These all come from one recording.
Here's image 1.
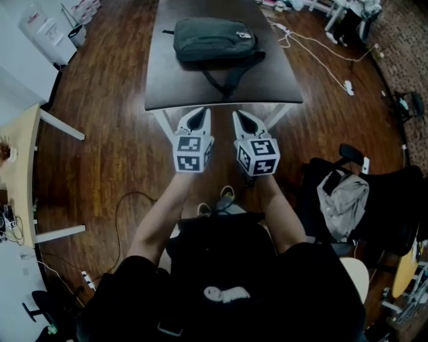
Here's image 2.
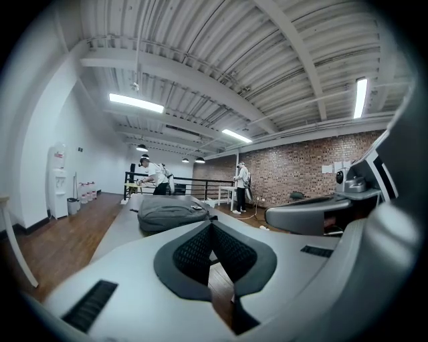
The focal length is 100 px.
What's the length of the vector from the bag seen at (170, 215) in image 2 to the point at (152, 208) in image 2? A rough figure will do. around 11 centimetres
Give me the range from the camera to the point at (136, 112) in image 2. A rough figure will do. around 254 centimetres
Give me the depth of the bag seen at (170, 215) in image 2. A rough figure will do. around 50 centimetres
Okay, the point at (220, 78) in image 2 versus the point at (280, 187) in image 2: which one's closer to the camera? the point at (220, 78) in image 2
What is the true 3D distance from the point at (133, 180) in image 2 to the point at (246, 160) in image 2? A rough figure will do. around 493 centimetres
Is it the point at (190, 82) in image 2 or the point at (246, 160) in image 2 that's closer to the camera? the point at (190, 82) in image 2
